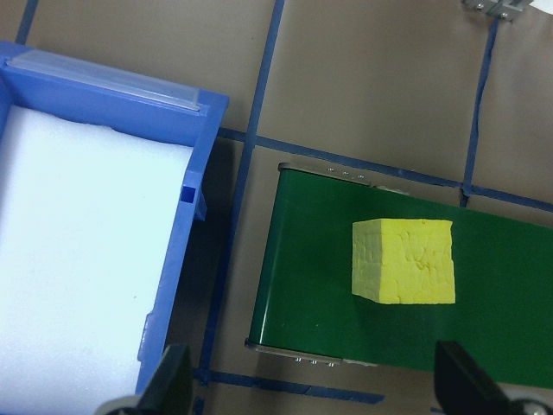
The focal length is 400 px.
| estimated depth of the yellow block | 30.2 cm |
| true width of the yellow block | 8.1 cm |
